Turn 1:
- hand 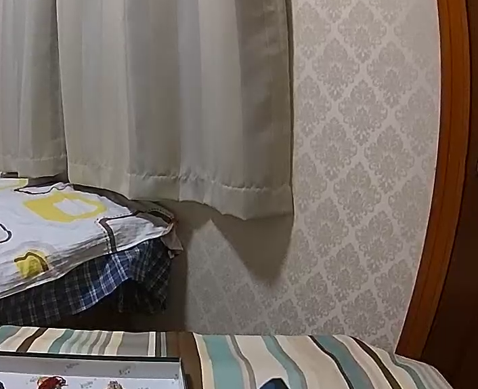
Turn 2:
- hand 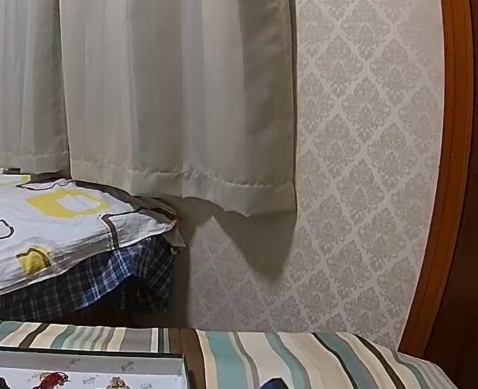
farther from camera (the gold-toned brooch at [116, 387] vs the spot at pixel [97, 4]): spot at pixel [97, 4]
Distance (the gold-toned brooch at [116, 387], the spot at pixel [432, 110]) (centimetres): 80.1
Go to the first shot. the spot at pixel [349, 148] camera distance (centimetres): 93.4
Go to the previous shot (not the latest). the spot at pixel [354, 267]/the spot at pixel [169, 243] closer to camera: spot at pixel [354, 267]
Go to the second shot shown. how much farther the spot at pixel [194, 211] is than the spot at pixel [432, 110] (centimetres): 40.0
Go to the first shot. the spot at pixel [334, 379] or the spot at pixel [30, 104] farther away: spot at pixel [30, 104]
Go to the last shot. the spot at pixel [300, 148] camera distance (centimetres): 100.4
